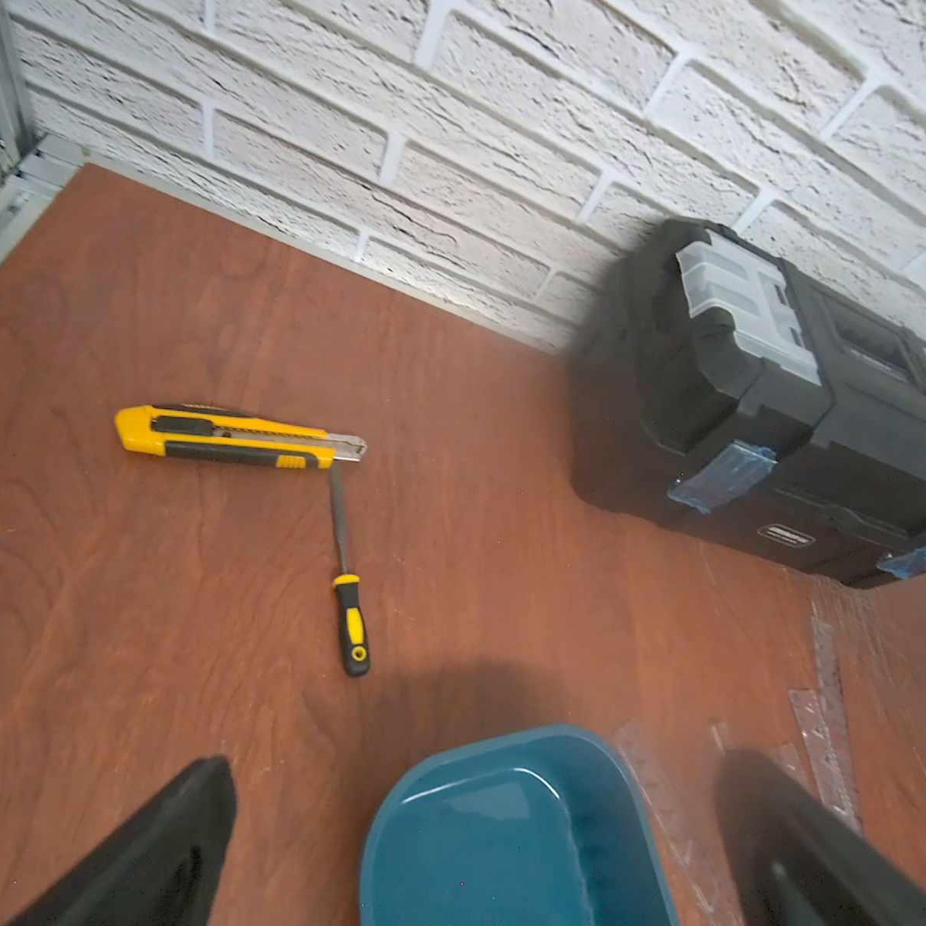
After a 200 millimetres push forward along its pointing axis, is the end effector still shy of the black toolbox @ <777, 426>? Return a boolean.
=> True
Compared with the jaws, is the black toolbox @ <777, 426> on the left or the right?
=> Right.
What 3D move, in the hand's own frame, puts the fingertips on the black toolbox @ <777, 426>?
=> Right: 214 millimetres, down: 51 millimetres and forward: 285 millimetres.
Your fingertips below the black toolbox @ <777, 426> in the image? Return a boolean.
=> True.
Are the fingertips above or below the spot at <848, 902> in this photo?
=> Above.
